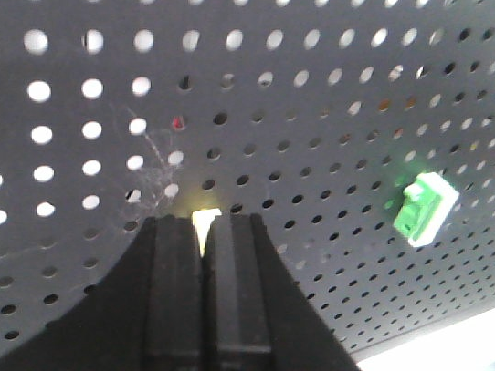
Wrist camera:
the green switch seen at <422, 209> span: 0.04 metres
